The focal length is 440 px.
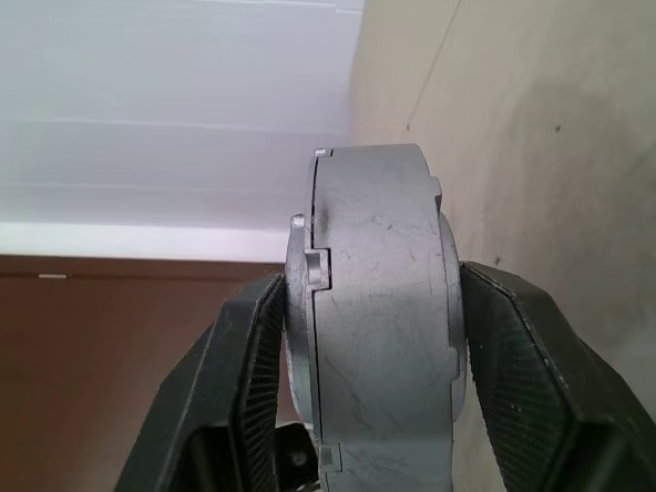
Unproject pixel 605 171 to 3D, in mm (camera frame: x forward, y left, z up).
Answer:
(108, -69, 19)

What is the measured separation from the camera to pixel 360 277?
92 mm

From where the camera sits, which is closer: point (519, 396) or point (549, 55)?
point (519, 396)

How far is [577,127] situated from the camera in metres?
0.119

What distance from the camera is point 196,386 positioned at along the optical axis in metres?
0.066

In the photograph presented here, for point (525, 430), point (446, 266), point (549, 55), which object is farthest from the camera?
point (549, 55)

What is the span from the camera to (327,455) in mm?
93

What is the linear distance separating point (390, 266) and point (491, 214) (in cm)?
9.9

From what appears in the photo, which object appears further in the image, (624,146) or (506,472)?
(624,146)

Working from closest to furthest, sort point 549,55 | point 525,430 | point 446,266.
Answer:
point 525,430
point 446,266
point 549,55

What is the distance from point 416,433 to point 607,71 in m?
0.100

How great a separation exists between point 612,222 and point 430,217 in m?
0.046

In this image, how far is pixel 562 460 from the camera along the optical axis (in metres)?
0.060

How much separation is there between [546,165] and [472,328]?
70 mm

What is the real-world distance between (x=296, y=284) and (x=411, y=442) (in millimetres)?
41

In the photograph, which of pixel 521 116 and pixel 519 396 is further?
pixel 521 116

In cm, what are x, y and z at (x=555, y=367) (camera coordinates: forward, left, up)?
(6.3, -3.3, -1.8)

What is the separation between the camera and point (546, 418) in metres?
0.063

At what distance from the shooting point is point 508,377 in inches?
2.95

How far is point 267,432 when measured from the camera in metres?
0.076

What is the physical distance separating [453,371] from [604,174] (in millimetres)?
65

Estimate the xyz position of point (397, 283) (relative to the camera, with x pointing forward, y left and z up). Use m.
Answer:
(0.091, -0.014, -0.008)

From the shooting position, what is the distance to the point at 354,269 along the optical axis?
0.305 feet
